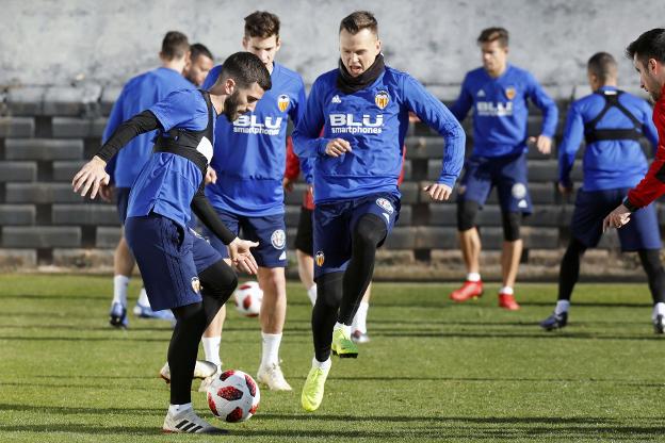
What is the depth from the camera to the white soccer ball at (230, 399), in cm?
1374.2
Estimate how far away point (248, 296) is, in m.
23.187
